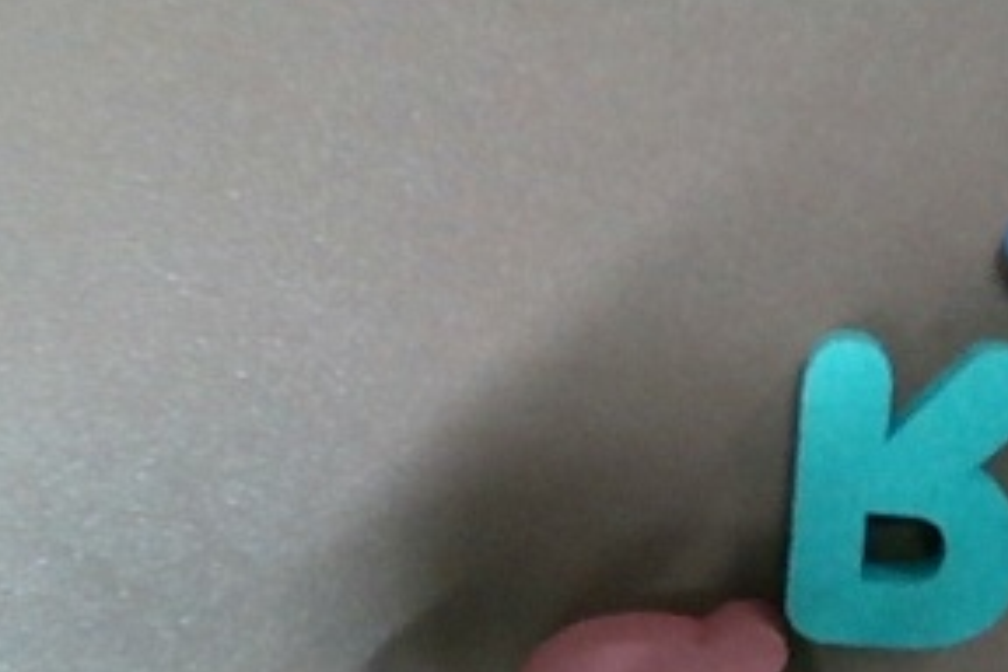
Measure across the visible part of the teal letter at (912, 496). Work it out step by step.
Physical size ~ 2.8 cm
Opposite edges: (899, 648), (921, 397)
Size in the image = sqrt((921 - 899)**2 + (648 - 397)**2) = 252 px
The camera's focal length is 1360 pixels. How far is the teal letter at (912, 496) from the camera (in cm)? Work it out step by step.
Depth = focal length * physical size / size in the image = 1360 * 2.8 / 252 = 15.1 cm
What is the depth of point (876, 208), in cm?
14.7
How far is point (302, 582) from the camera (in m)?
0.159
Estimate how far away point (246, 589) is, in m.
0.160
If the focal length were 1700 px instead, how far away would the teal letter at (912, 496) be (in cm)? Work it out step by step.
Depth = focal length * physical size / size in the image = 1700 * 2.8 / 252 = 18.9 cm
